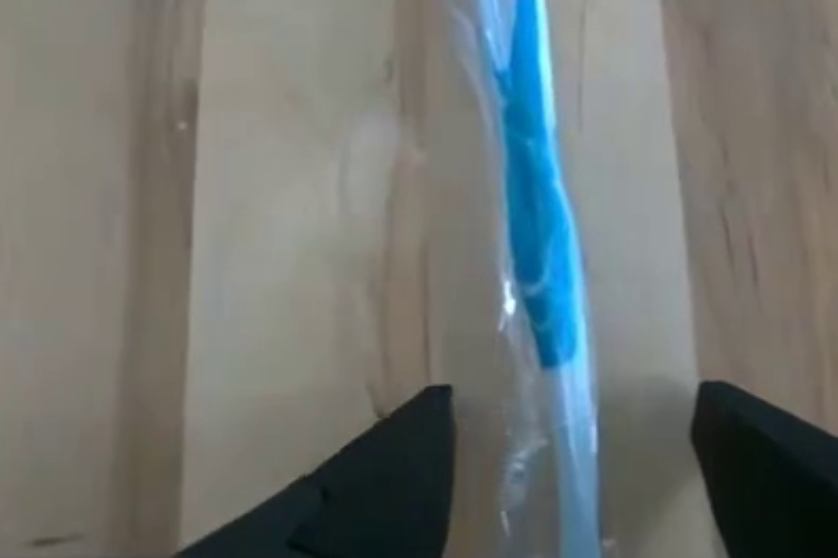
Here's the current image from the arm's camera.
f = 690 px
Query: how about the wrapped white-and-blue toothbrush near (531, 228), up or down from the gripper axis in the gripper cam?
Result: Nudge it up.
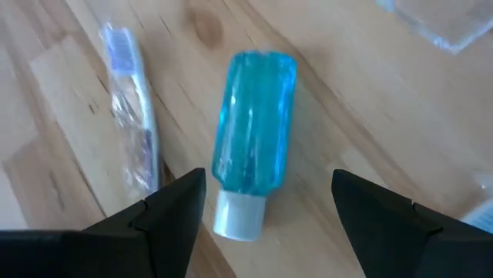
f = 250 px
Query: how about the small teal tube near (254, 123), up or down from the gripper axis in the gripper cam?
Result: Nudge it up.
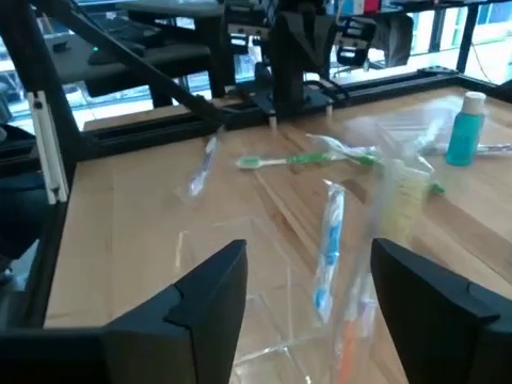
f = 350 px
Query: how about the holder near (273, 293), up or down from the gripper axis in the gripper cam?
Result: Nudge it down.
